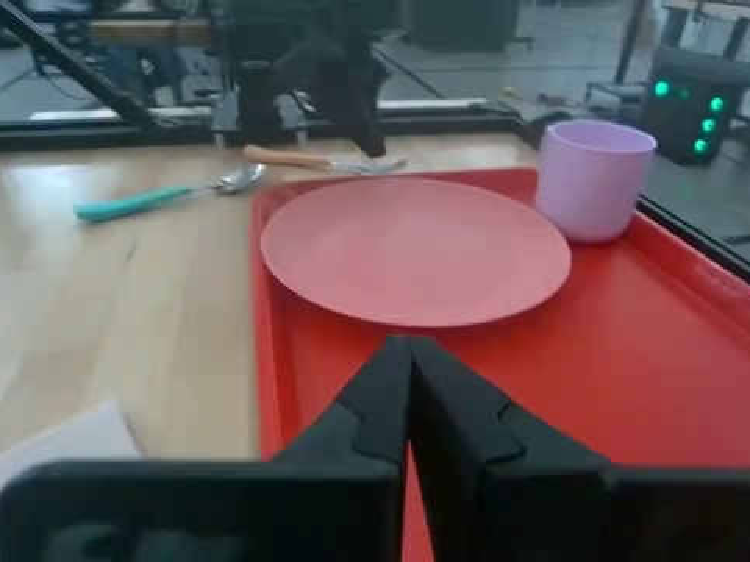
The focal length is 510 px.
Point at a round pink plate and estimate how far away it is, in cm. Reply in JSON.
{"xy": [403, 250], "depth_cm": 42.6}
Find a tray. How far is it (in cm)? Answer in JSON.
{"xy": [661, 361], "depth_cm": 32.0}
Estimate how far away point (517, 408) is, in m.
0.072
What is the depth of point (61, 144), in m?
0.638
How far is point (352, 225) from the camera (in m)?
0.458
